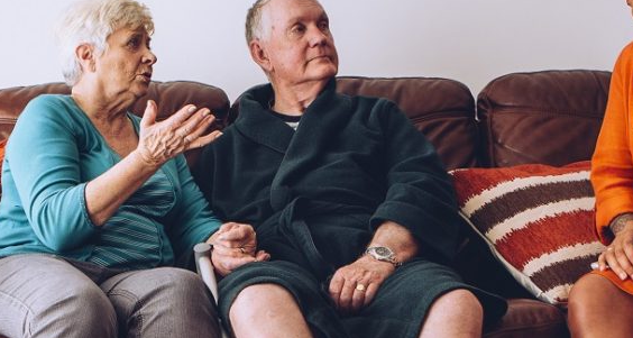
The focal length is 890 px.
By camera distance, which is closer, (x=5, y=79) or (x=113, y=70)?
(x=113, y=70)

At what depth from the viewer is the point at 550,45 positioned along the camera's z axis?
9.27ft

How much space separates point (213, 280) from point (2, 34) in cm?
141

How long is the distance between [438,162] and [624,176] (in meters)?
0.45

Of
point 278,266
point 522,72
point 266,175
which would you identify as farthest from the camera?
point 522,72

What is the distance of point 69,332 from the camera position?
5.01 ft

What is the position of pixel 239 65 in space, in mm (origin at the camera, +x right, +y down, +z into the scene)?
(-237, -322, 2810)

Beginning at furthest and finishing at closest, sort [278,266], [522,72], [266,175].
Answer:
[522,72] > [266,175] > [278,266]

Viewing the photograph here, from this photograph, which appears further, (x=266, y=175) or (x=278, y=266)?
(x=266, y=175)

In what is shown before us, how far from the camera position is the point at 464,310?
5.21ft

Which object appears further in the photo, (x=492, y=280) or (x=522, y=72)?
(x=522, y=72)

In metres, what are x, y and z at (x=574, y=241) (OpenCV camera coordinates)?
(0.59, 0.17, 1.98)

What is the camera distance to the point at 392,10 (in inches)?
111

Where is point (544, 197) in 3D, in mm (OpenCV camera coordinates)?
(554, 68, 2109)

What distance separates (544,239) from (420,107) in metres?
0.63

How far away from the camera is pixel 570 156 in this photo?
2.39 meters

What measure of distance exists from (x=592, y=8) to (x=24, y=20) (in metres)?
1.79

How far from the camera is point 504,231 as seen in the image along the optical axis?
206 cm

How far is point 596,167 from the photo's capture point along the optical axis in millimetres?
1893

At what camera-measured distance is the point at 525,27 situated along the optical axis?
2.83m

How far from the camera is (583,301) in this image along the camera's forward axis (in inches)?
63.8

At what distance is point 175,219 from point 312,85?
47 centimetres

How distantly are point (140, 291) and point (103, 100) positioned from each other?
535mm
